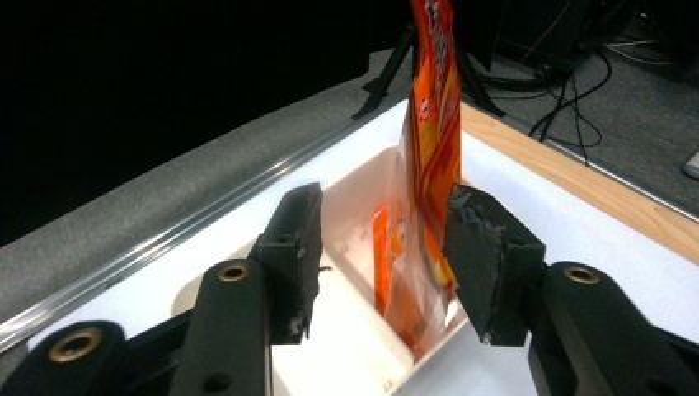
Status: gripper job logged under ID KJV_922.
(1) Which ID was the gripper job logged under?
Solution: The gripper job was logged under ID KJV_922.
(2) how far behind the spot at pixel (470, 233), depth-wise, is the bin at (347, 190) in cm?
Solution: 22.9
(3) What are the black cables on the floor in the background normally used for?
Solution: Carrying power or data
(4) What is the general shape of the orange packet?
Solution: It is long and narrow.
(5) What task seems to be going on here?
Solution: The gripper seems to be putting a shiny packet into a container or lifting it out.
